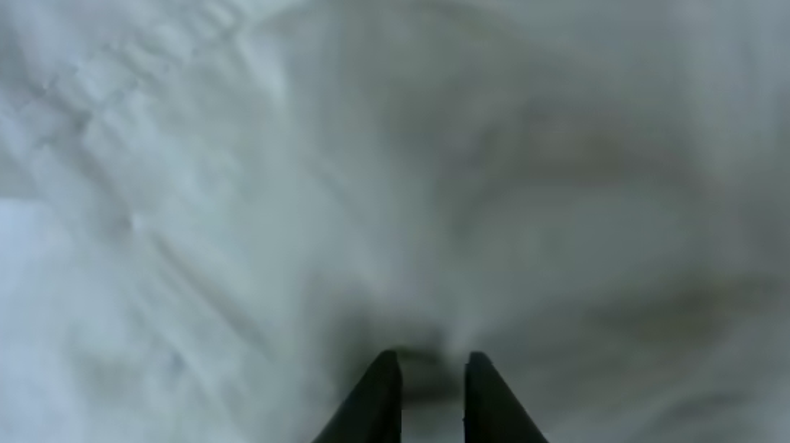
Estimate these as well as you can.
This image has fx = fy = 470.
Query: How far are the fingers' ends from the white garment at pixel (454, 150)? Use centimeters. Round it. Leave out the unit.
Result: 5
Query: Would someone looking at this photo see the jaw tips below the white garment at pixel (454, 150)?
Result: yes
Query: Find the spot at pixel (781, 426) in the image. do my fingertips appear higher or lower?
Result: higher
